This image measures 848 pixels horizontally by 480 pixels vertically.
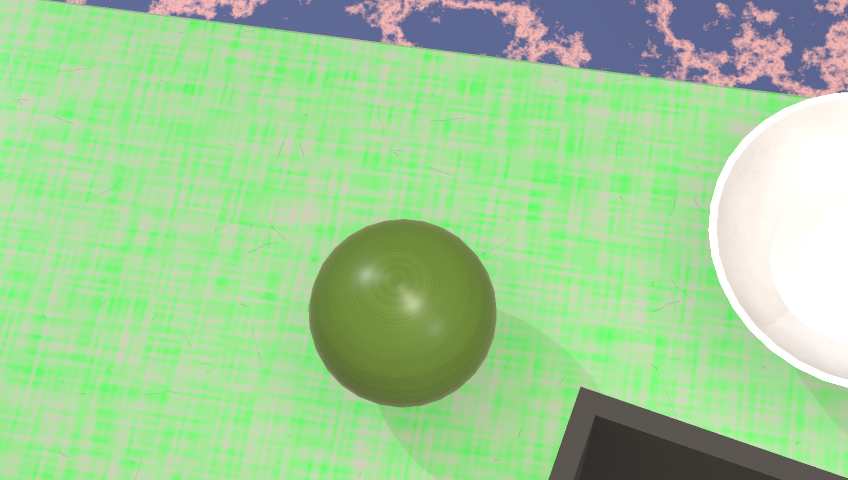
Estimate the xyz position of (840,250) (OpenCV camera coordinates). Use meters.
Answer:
(0.172, 0.004, 0.573)

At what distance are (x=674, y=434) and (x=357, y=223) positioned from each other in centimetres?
24.2

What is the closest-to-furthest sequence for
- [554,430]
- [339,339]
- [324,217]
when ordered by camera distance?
1. [339,339]
2. [554,430]
3. [324,217]

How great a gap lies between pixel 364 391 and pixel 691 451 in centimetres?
17.0

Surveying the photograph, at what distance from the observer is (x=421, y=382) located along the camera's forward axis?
0.512 metres

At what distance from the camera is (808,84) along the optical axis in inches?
52.70

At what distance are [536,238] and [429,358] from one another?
101mm

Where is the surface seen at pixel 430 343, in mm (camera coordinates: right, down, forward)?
(2, 38, 504)

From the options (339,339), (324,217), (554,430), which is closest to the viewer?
(339,339)

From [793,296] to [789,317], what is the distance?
0.010 meters

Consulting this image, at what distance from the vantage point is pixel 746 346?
56.4 cm

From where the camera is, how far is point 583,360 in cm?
56.5

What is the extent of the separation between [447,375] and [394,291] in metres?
0.039

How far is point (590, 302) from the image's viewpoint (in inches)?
22.61

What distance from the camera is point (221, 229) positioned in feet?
1.952

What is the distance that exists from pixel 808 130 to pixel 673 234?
0.069 meters

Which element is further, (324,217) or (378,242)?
(324,217)

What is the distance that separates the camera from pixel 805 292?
1.859 feet

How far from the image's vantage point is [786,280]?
569 millimetres

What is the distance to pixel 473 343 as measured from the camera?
1.692 feet

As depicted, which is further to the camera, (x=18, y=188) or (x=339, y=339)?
(x=18, y=188)

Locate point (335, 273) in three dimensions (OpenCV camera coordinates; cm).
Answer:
(-3.3, 1.2, 51.7)
